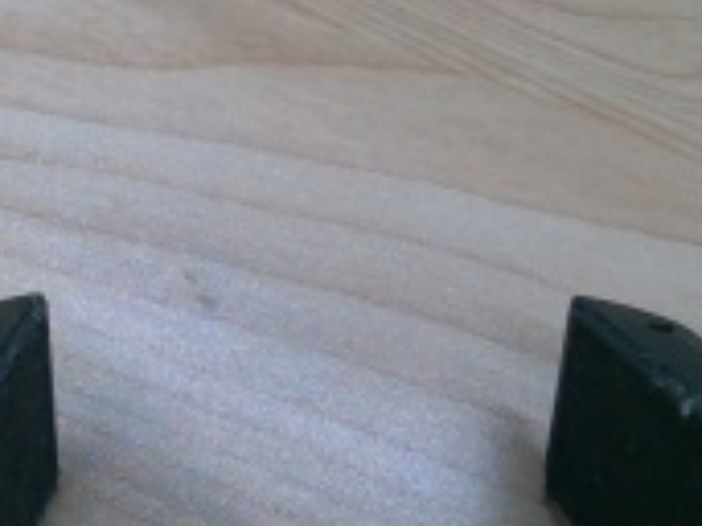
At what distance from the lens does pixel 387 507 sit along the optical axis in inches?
4.19

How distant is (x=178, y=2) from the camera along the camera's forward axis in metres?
0.149

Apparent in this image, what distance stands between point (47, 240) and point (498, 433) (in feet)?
0.217

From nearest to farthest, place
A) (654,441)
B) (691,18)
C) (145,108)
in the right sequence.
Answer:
(654,441) < (145,108) < (691,18)

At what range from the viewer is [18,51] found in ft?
0.460

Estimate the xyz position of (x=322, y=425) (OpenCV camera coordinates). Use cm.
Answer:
(-0.4, 2.0, 11.1)

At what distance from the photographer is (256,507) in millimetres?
104

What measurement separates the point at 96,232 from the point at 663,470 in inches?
3.14

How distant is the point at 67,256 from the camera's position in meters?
0.121

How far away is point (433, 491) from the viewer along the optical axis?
0.108 m

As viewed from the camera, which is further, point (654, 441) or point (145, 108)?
point (145, 108)

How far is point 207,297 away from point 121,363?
15 millimetres

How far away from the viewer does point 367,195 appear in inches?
5.19

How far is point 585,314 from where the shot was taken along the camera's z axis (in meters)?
0.093

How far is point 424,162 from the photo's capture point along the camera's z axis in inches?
5.37

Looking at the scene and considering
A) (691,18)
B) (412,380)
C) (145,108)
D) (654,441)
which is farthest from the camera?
(691,18)

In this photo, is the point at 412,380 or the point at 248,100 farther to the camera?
the point at 248,100

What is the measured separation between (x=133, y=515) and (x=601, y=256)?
0.073 m

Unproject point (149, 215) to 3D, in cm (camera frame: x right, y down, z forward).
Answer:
(-2.9, -0.7, 12.6)

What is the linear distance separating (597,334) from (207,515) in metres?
0.049

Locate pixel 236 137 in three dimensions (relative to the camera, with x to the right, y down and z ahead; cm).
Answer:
(-1.8, -1.9, 13.5)

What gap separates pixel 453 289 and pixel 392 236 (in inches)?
0.46

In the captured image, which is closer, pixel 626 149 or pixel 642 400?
pixel 642 400
